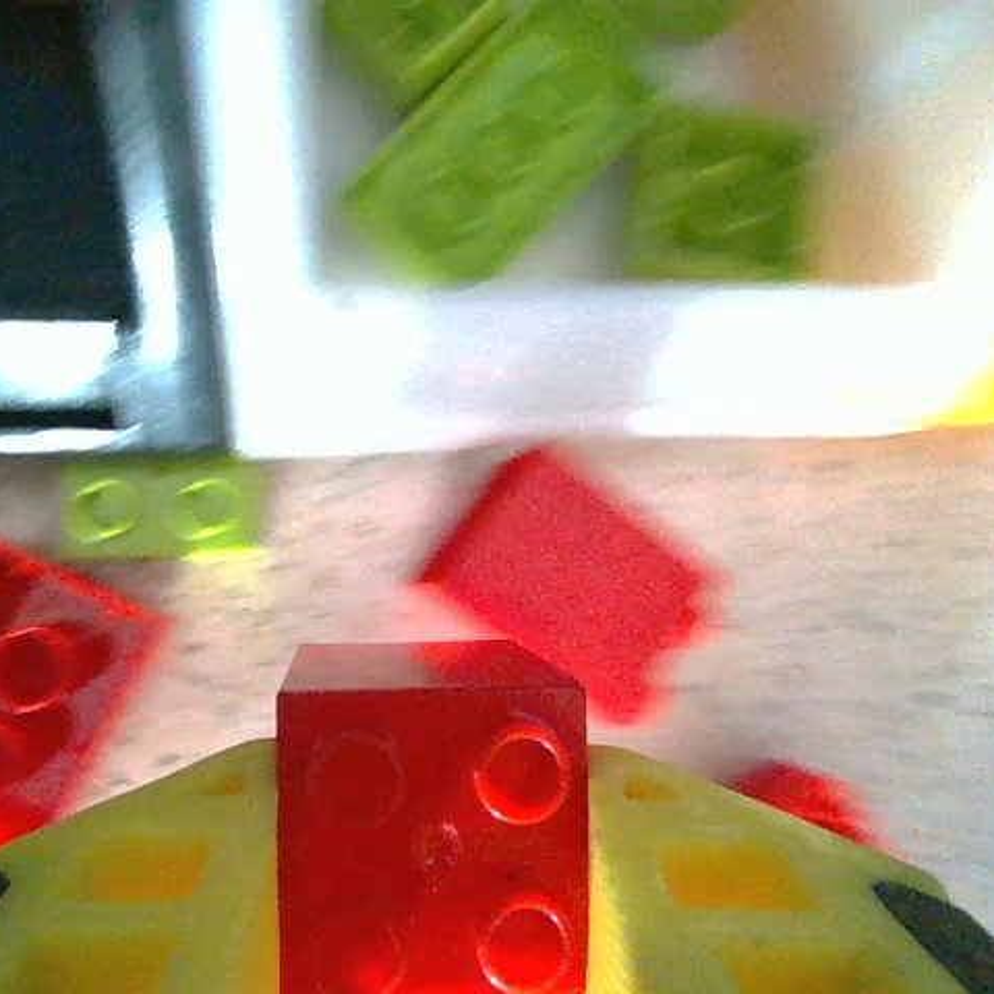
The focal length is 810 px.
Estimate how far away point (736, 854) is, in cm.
6.9
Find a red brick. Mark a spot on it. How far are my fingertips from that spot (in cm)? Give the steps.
Where the fingertips would meet: at (435, 792), depth ≈ 9.3 cm
Red brick: at (431, 827), depth ≈ 7.7 cm
Ahead = object depth - fingertip depth = 7.7 - 9.3 = -1.6 cm
Right of the fingertips ≈ -0.1 cm
Down from the fingertips ≈ -0.2 cm
Distance = √(ahead² + right² + down²) = √((-1.6)² + (-0.1)² + (-0.2)²) = 1.6 cm
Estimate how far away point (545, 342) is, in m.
0.122
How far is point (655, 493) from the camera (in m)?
0.167
